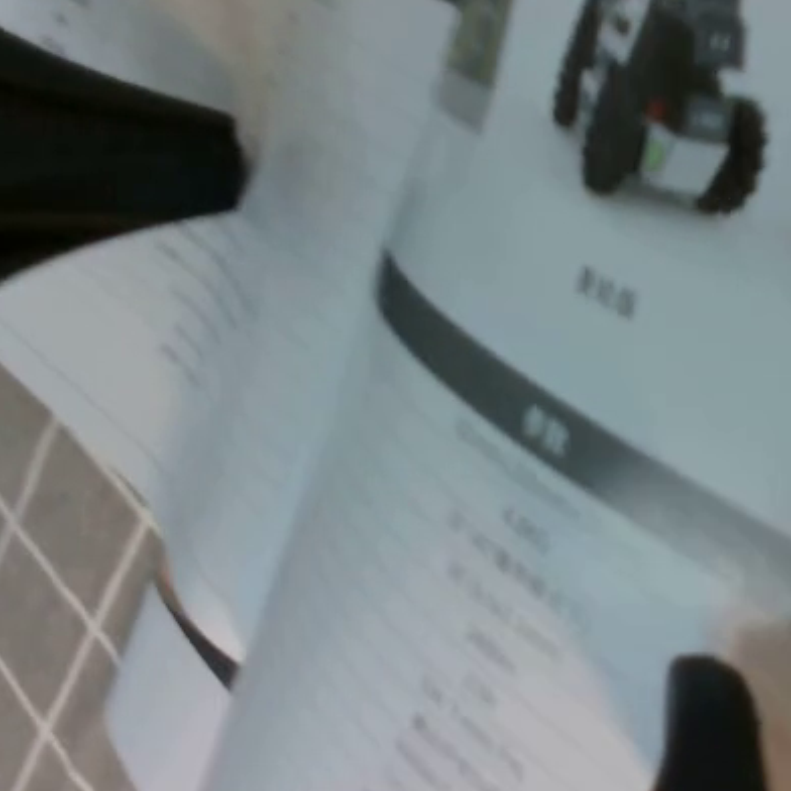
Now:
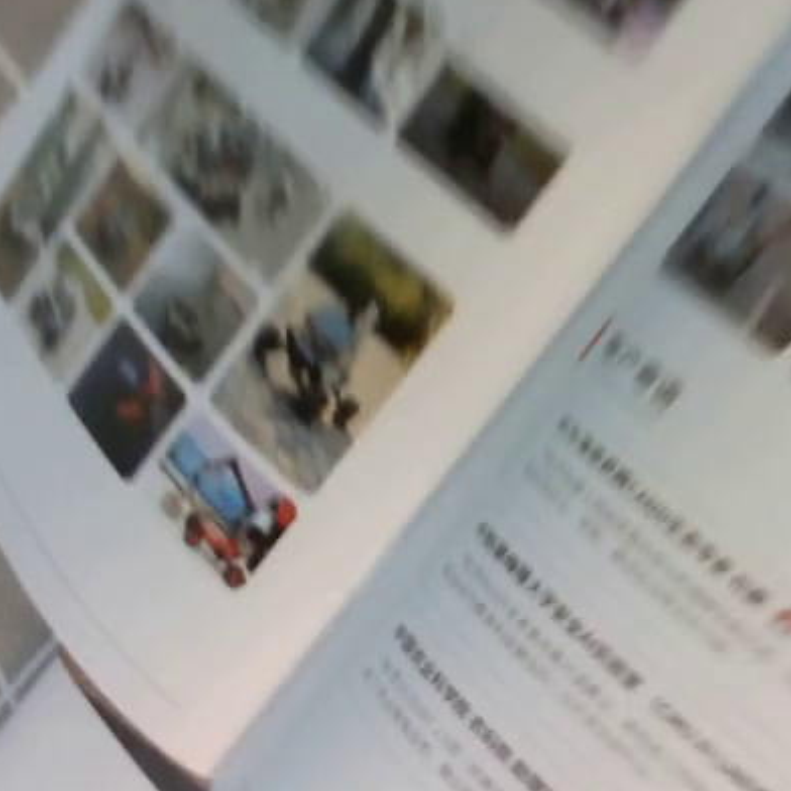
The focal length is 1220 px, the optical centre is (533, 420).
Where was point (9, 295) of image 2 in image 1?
hidden
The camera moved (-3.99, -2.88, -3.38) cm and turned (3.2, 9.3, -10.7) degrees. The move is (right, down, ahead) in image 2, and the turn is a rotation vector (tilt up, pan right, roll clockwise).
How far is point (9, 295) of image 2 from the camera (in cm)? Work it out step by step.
In image 1: hidden, so can't triangulate
Depth ≈ 33.9 cm
